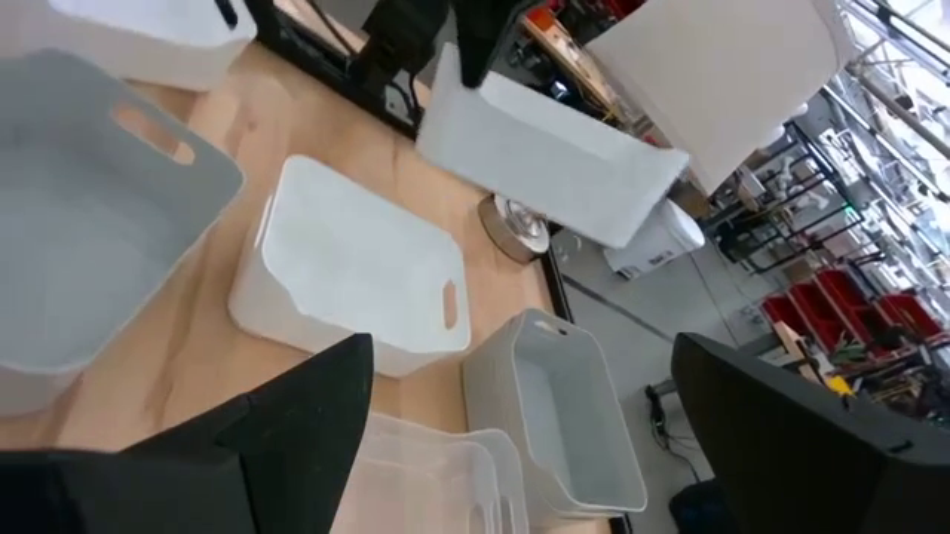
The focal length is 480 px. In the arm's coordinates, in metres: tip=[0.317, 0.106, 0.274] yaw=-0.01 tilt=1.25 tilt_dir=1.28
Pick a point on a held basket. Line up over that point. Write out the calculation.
Held basket: at (549, 141)
Where the gripper would land: below the picture
Gap right in the picture ≈ 0.084 m
Gap up in the picture ≈ 0.236 m
Picture right, in the arm's axes = (cos(yaw), sin(yaw)) = (cos(-0.01), sin(-0.01)) = (1.000, -0.010)
Picture up, in the arm's axes = (-sin(yaw), cos(yaw)) = (0.010, 1.000)
Move = gap right × picture right + gap up × picture up = 0.084 × (1.000, -0.010) + 0.236 × (0.010, 1.000) = (0.086, 0.235) m
Goal = tip + move = (0.317, 0.106) + (0.086, 0.235) = (0.403, 0.341) m
Distance to move = √(0.086² + 0.235²) = 0.250 m
Lined up already (within 0.02 m)? 0.250 ≥ 0.02, so no
